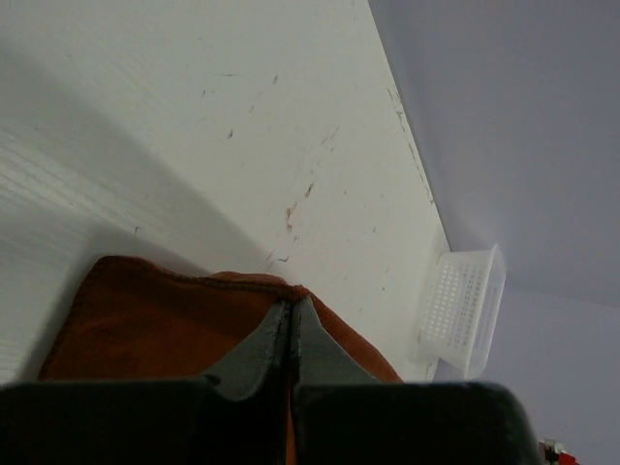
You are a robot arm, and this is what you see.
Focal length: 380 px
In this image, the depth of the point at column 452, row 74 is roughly 455mm.
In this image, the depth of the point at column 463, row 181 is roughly 650mm.
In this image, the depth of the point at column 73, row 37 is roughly 168mm.
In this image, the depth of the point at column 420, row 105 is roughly 520mm.
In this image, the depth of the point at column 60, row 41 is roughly 164mm.
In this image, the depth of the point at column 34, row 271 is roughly 171mm.
